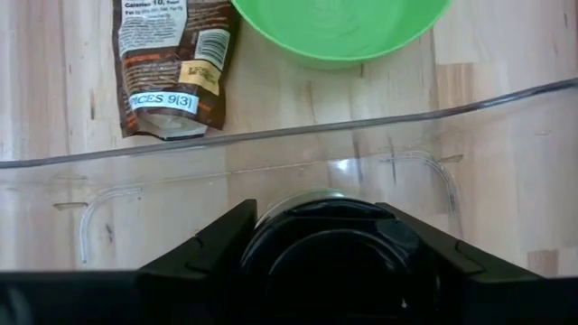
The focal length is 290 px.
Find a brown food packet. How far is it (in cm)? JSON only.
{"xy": [173, 34], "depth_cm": 17.0}
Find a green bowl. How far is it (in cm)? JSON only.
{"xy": [338, 32], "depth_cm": 17.7}
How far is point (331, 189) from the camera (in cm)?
17.8
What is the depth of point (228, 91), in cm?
18.0
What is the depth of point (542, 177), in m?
0.178
